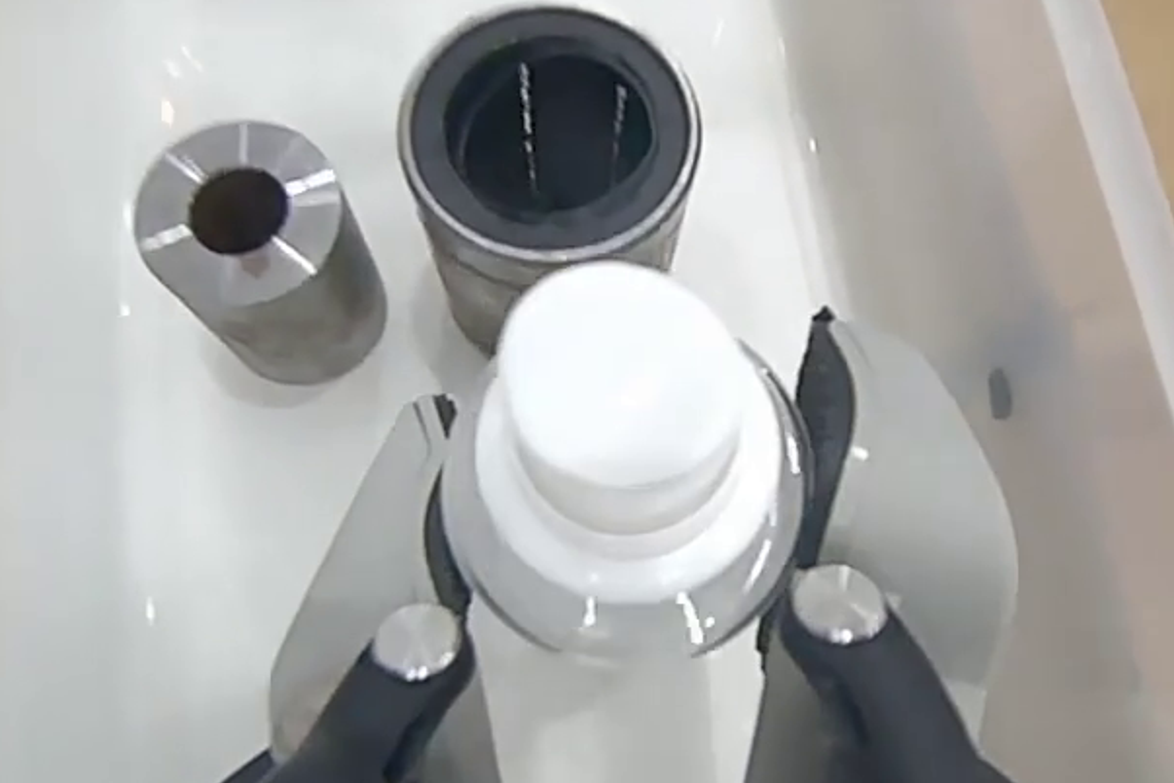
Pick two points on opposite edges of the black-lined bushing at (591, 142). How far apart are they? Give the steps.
Physical size: about 5.0 cm
Edge pixels: (419, 207), (694, 104)
Apparent size = sqrt((694 - 419)^2 + (207 - 104)^2) = 294 px
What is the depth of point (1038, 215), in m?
0.150
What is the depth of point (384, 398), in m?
0.216
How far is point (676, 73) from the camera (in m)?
0.160
